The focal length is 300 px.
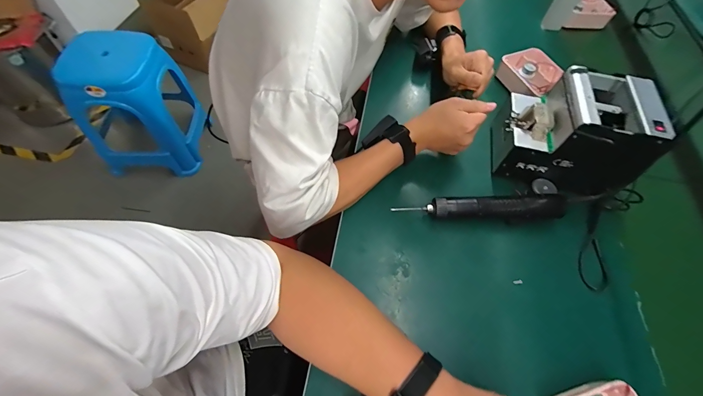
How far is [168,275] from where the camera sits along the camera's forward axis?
0.692 ft

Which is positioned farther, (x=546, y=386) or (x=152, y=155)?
(x=152, y=155)

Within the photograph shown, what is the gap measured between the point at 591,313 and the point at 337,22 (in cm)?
49.6

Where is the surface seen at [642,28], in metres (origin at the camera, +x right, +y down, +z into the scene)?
(0.782, -0.456, 0.819)

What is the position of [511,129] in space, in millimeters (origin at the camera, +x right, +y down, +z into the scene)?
(259, -111, 494)

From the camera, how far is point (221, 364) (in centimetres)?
45.5

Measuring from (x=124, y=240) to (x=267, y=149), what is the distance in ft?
0.656

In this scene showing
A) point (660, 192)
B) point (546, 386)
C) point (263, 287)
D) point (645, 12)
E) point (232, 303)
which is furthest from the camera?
point (645, 12)

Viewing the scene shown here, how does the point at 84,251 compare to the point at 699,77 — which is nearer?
the point at 84,251

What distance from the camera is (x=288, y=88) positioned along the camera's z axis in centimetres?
33.2

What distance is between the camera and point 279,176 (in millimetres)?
380

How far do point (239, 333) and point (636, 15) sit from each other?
122.2 cm

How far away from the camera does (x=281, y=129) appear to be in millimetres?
353

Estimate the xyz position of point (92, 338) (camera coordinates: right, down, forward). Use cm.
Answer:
(-13.5, 7.3, 15.9)

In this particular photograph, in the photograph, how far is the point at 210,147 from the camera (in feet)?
4.921

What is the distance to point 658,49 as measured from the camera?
795 millimetres

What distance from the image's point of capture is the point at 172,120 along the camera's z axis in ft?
4.079

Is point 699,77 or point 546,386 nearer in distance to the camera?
point 546,386

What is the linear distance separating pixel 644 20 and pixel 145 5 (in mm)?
2019

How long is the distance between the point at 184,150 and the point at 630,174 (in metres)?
1.404

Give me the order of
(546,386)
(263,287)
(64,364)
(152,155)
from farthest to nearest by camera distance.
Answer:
(152,155) > (546,386) > (263,287) > (64,364)

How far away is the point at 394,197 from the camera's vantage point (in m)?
0.493
